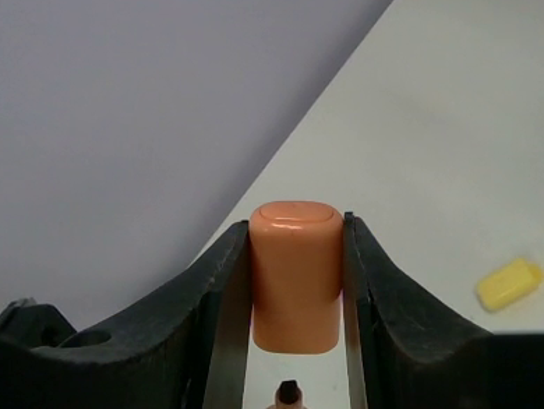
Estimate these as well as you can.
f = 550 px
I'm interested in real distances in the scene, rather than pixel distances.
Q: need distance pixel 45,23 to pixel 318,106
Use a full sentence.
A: Pixel 318,106 lies at a distance from pixel 45,23 of about 0.289 m.
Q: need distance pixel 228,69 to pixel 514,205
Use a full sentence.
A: Pixel 514,205 lies at a distance from pixel 228,69 of about 0.332 m.
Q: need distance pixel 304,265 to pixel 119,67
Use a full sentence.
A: Pixel 119,67 lies at a distance from pixel 304,265 of about 0.464 m.
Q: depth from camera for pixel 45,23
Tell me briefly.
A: The camera's distance to pixel 45,23 comes out to 0.499 m.
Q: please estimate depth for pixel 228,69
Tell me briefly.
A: The camera depth at pixel 228,69 is 0.593 m.
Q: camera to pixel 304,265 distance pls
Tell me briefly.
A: The range from the camera to pixel 304,265 is 0.136 m.
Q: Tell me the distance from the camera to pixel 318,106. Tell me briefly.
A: The camera sees pixel 318,106 at a depth of 0.622 m.
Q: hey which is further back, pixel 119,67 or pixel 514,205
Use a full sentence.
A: Of pixel 119,67 and pixel 514,205, the one sitting further away is pixel 119,67.
